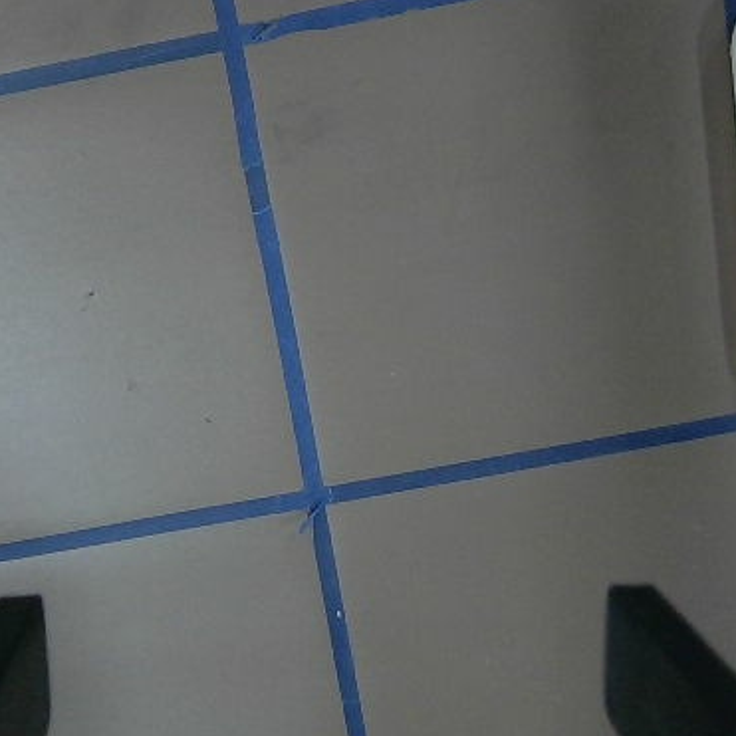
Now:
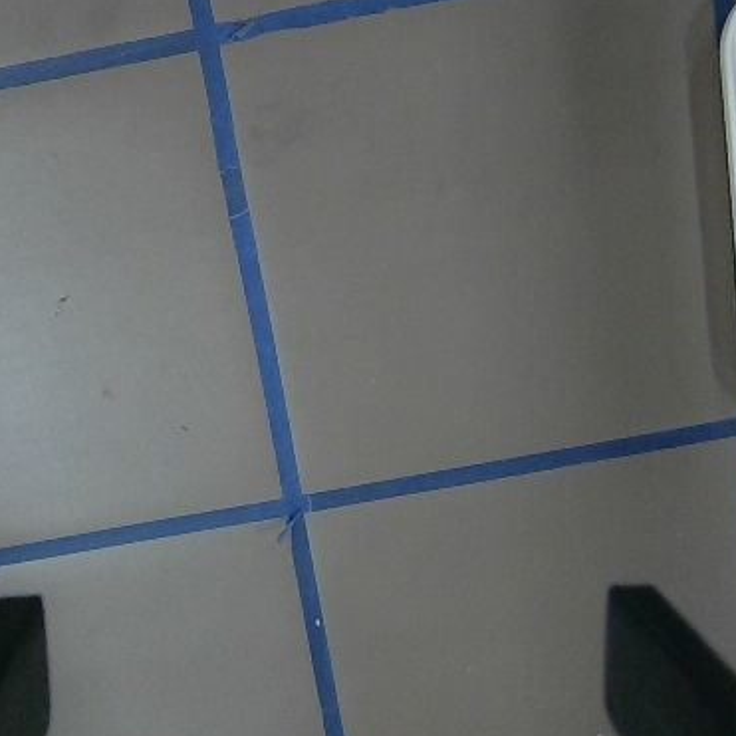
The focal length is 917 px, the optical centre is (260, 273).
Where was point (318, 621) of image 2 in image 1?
[339, 613]
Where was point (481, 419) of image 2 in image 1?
[499, 412]
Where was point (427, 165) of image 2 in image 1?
[446, 162]
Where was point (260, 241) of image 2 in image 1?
[283, 236]
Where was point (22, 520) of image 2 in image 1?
[48, 512]
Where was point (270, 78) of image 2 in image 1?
[293, 78]
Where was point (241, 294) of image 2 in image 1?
[263, 289]
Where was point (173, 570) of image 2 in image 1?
[196, 561]
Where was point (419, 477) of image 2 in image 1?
[438, 469]
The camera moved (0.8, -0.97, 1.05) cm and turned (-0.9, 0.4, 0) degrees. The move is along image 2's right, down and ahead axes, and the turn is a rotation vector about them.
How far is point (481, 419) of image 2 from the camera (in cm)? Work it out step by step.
Same point in image 1: (499, 412)
Lens distortion: small
Corrected for the turn = (499, 412) rotated by (0.9, -0.4, 0) degrees = (492, 397)
Shift in y = 397 - 419 = -22 px
Pixels from centre = 397 - 273 = 124 px
Depth = (focal length * move down - pixels from centre * move ahead) / shift = (917 * (-0.97) - 124 * 1.05) / (-22) = (-889.49 - 130.2) / (-22) = -1019.69 / (-22) = 46.3 cm
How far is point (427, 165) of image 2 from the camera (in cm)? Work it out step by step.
Same point in image 1: (446, 162)
Lens distortion: small
Corrected for the turn = (446, 162) rotated by (0.9, -0.4, 0) degrees = (440, 148)
Shift in y = 148 - 165 = -17 px
Pixels from centre = 148 - 273 = -125 px
Depth = (focal length * move down - pixels from centre * move ahead) / shift = (917 * (-0.97) - (-125) * 1.05) / (-17) = (-889.49 - (-131.25)) / (-17) = -758.24 / (-17) = 44.6 cm
